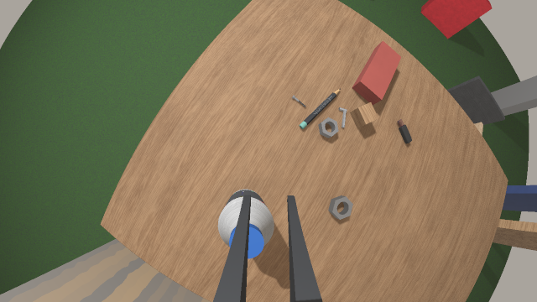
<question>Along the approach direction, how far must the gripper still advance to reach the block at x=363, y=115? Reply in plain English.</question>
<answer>The approach-axis offset between the TCP and the block at x=363, y=115 is 0.250 metres.</answer>
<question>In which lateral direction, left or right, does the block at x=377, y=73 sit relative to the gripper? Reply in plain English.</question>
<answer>Horizontally, the block at x=377, y=73 is offset from the gripper to the right.</answer>
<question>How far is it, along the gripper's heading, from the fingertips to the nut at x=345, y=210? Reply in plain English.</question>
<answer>Projected onto the approach axis, the distance from the fingertips to the nut at x=345, y=210 comes to 0.138 metres.</answer>
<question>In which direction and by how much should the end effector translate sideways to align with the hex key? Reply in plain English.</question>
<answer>Lining my fingers up with the hex key takes a sideways move of 0.146 metres to the right.</answer>
